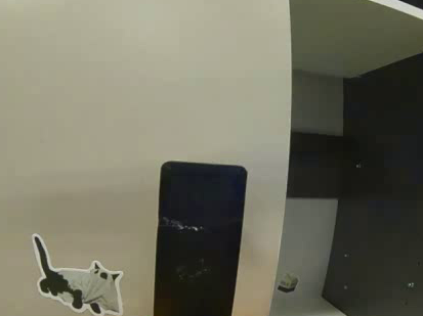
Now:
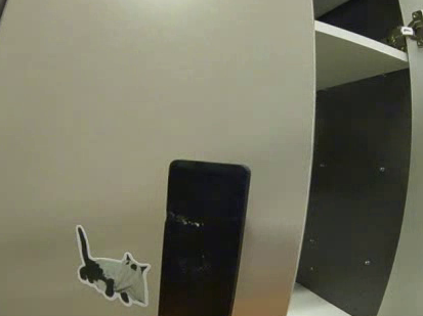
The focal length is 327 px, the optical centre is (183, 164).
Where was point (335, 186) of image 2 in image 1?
[375, 190]
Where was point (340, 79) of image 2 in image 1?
[376, 61]
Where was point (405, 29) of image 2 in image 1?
out of view
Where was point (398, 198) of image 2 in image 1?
out of view
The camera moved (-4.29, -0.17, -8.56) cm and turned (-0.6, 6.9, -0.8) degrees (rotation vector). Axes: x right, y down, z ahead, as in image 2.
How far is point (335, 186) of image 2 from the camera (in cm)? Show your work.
Match in image 1: (375, 190)
Lens distortion: too large to triangulate
Depth by eye ≈ 54.2 cm
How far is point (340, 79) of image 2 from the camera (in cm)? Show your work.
Match in image 1: (376, 61)
Lens distortion: too large to triangulate
Depth by eye ≈ 51.1 cm
